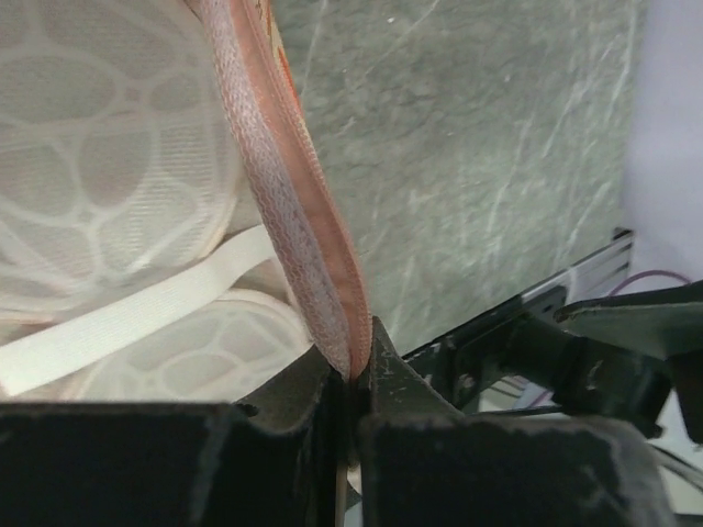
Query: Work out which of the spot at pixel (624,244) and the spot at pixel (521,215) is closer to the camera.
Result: the spot at pixel (521,215)
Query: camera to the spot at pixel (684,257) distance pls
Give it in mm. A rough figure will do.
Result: 591 mm
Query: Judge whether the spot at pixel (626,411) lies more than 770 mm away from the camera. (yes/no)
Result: no
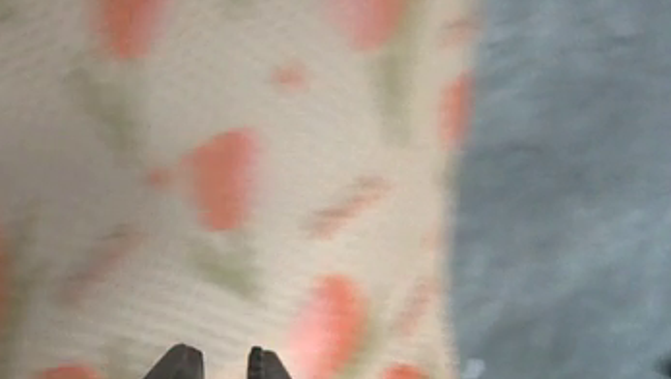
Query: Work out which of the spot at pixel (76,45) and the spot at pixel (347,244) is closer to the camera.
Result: the spot at pixel (76,45)
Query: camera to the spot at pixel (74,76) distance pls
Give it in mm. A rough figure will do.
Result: 145 mm
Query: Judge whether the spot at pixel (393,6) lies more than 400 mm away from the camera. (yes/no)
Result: no
